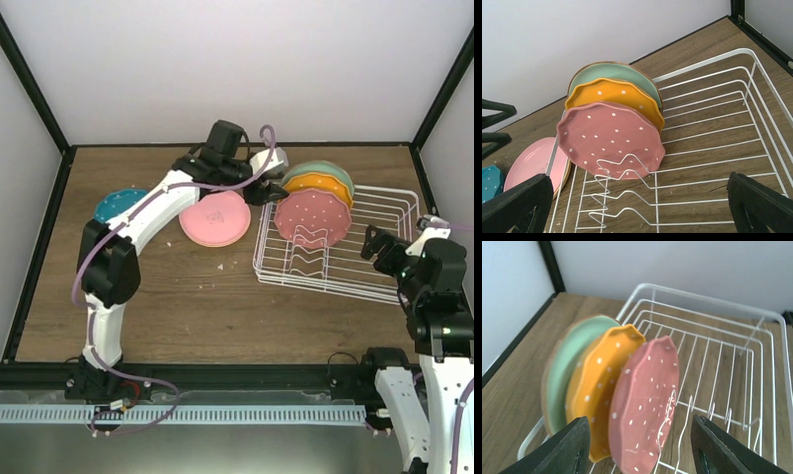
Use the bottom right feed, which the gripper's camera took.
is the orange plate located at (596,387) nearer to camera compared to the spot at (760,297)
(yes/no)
yes
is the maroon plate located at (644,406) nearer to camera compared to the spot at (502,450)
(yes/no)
yes
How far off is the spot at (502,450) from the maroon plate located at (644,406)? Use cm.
26.8
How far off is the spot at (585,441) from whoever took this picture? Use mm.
89
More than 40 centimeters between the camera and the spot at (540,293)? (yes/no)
yes
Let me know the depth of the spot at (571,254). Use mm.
572
